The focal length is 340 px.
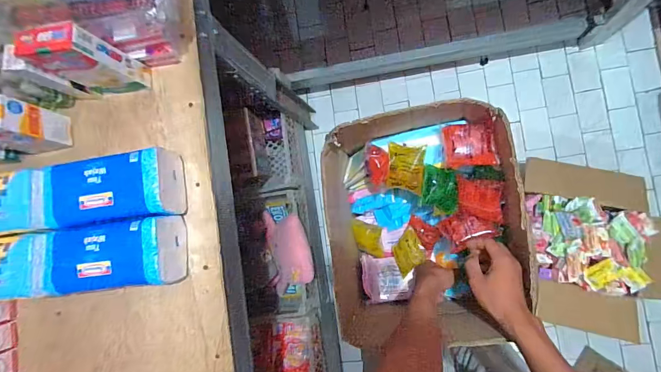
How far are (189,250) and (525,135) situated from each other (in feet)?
3.827

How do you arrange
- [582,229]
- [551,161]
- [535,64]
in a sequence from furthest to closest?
1. [535,64]
2. [551,161]
3. [582,229]

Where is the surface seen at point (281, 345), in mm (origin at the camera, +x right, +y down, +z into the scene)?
(-156, 521, 1133)

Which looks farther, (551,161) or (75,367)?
(551,161)

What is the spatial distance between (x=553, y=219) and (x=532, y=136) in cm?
37.3

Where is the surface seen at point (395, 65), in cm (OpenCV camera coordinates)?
(25.8, -46.6, 132.8)

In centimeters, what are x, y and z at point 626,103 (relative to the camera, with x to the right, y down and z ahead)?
(103.6, -28.9, 111.8)

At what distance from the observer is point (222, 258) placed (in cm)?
57.8

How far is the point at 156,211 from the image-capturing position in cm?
53.2

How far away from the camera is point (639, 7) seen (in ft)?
3.198

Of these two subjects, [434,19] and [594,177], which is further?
[434,19]

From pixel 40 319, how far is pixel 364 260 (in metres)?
0.598

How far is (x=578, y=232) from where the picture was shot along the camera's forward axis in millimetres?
916

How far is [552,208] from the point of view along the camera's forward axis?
3.265 ft

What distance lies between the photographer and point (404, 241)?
0.692 m

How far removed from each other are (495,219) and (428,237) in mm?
163

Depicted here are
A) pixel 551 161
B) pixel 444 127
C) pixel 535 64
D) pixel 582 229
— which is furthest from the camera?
pixel 535 64

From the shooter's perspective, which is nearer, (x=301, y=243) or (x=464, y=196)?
(x=464, y=196)

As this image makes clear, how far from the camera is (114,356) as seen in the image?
1.918 feet

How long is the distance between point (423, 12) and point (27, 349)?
1.475 m

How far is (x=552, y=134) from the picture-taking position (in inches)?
46.31

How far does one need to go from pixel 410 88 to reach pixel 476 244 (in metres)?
0.924

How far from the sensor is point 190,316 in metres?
0.576
